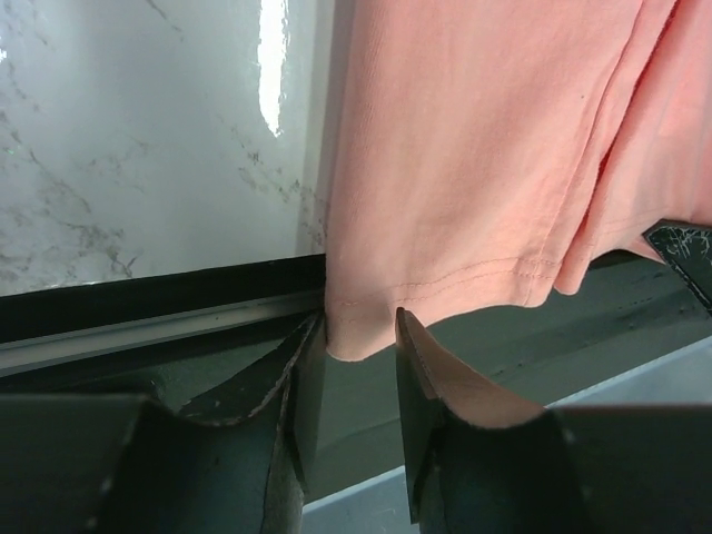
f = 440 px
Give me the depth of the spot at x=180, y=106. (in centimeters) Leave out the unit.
9.5
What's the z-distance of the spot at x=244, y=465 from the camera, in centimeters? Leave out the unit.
5.3
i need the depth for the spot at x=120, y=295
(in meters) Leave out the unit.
0.116
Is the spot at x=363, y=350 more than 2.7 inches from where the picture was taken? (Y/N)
Y
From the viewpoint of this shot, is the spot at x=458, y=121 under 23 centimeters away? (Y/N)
Y
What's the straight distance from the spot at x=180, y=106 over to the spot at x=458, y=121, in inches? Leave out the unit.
3.0
